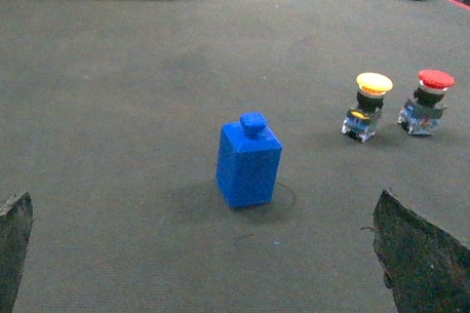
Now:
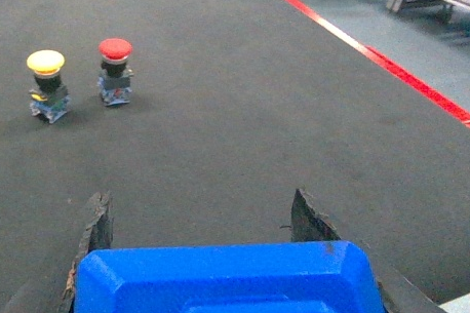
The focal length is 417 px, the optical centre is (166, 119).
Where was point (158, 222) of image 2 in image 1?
out of view
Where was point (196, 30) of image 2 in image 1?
[469, 75]
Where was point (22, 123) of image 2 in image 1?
[333, 138]
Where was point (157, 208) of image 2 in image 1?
out of view
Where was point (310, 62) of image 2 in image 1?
out of view
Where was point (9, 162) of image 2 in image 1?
[338, 169]
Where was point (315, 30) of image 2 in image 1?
out of view
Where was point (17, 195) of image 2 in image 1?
[359, 199]
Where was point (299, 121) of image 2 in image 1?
out of view
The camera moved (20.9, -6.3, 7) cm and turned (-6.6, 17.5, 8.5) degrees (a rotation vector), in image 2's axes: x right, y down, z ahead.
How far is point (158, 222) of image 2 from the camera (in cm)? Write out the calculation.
Same point in image 1: out of view, so can't triangulate
Depth by eye: about 38.7 cm
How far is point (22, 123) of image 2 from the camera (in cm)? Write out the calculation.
Same point in image 1: (333, 138)
Lens distortion: small
Corrected for the turn = (333, 138) rotated by (6.6, -17.5, -8.5) degrees = (196, 76)
Parallax in x = 196 - 22 = 174 px
Pixels from centre = 196 - 166 = 30 px
Depth = (focal length * move right - pixels from centre * move ahead) / parallax = (417 * 20.9 - 30 * 7) / 174 = (8715.3 - 210) / 174 = 8505.3 / 174 = 48.9 cm
